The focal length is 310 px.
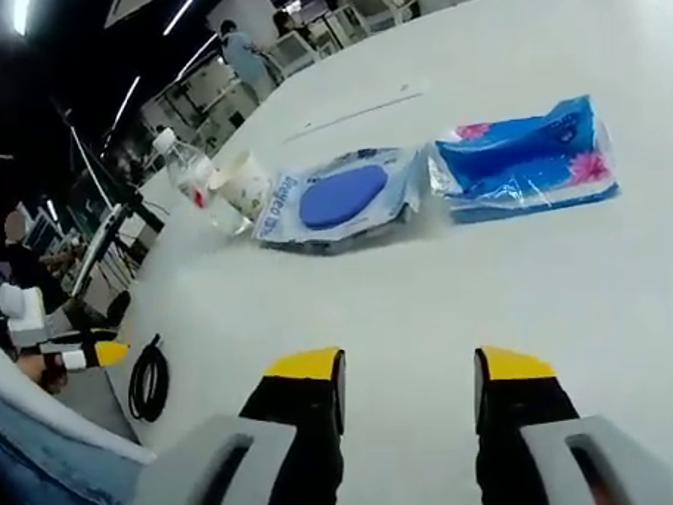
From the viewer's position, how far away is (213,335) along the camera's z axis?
0.32m

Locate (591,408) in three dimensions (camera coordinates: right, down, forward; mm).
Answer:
(114, 82, 98)

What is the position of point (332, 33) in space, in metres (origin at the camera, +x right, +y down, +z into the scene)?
(-0.169, -2.566, 3.051)

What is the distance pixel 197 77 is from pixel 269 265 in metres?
5.78

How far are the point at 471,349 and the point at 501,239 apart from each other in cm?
7.7

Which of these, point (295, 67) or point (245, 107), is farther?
point (245, 107)

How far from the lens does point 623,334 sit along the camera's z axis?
104 millimetres

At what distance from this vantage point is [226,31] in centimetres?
286.9

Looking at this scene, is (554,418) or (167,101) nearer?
(554,418)

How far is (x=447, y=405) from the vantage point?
0.15 meters

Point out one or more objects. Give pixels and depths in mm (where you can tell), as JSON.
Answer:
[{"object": "cable", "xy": [149, 384]}, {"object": "cup", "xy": [247, 185], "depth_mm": 349}, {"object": "blue tissue pack", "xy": [527, 161], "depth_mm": 193}, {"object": "bottle", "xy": [195, 185], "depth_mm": 371}, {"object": "blue-pad pack", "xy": [343, 200], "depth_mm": 303}]

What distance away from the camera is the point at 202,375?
0.965 ft

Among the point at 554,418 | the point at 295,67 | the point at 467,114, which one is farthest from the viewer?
the point at 295,67

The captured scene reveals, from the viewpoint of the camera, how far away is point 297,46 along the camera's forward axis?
8.347 ft

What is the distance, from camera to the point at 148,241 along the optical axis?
189.6 centimetres

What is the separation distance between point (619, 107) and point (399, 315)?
0.27 metres

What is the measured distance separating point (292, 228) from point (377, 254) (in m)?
0.13

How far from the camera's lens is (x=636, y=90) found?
158 millimetres
